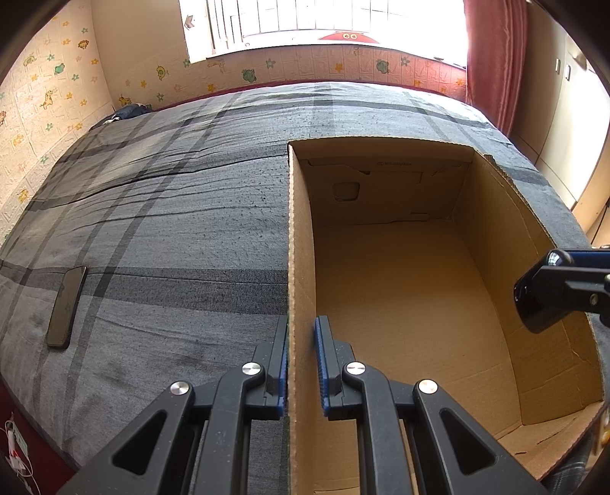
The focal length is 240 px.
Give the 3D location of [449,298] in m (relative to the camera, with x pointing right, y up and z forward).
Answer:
(0.156, -0.037, 0.209)

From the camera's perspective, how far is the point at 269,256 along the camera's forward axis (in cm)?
26.2

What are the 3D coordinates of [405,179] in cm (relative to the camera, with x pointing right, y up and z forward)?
(11.7, 9.4, 23.2)

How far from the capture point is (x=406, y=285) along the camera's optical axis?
0.23 m

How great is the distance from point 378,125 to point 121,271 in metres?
0.60

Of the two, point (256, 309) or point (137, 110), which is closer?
point (256, 309)

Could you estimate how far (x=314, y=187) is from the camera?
24.2 centimetres

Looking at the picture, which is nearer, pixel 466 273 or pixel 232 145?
pixel 466 273

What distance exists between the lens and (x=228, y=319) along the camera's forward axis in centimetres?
21.9

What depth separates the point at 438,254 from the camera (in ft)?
0.80

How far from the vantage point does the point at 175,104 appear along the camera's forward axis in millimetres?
984

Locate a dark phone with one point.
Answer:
(67,307)

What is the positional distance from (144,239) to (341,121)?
1.593 ft

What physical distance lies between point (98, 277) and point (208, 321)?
0.732 ft

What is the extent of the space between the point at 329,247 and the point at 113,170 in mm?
677

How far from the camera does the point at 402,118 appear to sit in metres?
0.50

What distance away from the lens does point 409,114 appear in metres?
0.52

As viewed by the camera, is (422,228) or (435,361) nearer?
(435,361)
